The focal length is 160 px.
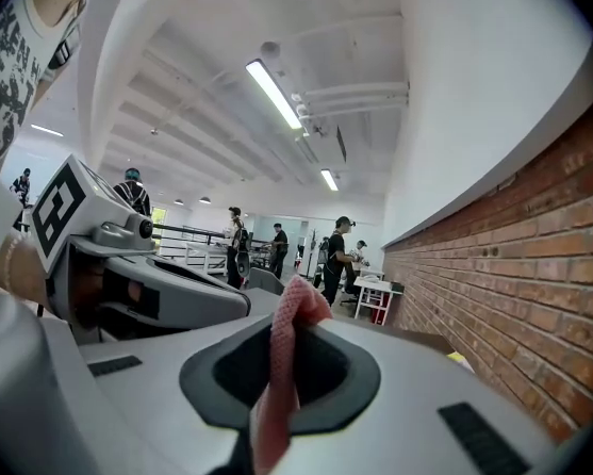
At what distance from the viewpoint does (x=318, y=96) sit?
4.849 feet

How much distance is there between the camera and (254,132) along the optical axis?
9.899ft

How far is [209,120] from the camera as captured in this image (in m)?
2.60

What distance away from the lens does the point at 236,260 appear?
255.9cm

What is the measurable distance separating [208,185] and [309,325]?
6.17m

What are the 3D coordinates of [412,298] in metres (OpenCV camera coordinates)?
(1.129, 0.595, 1.340)

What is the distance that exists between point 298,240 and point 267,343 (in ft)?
17.70

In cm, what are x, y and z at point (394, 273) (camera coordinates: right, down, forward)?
(167.6, 61.3, 251.9)

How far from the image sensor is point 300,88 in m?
1.79

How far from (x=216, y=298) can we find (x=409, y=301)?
1895 mm

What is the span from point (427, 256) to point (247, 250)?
2.51m

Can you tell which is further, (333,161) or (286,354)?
(333,161)

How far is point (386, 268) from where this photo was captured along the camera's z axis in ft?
11.42

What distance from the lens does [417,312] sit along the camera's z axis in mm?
1109

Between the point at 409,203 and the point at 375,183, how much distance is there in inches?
123.14

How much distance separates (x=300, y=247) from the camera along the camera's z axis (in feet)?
17.86

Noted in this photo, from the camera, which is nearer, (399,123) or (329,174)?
(399,123)

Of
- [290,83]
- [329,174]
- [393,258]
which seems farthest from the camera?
[329,174]

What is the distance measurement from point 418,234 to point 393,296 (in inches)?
46.32

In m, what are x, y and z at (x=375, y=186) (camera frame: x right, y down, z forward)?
(2.340, -1.476, 4.405)

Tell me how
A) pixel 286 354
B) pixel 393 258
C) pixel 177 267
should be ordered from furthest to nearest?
1. pixel 393 258
2. pixel 177 267
3. pixel 286 354

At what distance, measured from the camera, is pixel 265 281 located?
1523mm

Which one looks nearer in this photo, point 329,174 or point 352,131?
point 352,131
